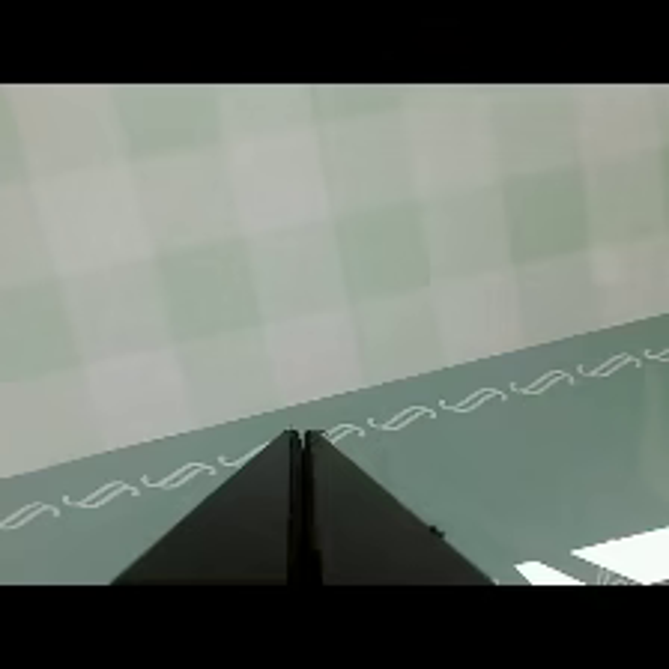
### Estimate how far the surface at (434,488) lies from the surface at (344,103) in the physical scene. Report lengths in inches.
7

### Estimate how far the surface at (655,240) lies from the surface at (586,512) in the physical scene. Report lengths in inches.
5

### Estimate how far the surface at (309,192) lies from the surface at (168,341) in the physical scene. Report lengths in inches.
3

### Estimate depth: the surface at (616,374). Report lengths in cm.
35

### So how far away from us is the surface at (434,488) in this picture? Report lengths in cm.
34

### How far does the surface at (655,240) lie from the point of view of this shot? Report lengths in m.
0.34

